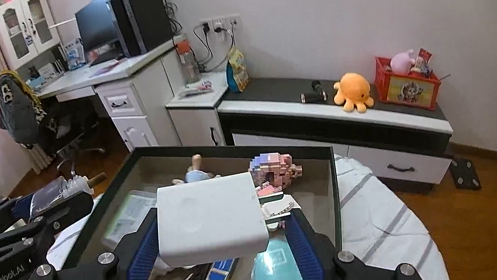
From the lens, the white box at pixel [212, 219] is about 10.0cm away.
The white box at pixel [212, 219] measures 4.7cm across.
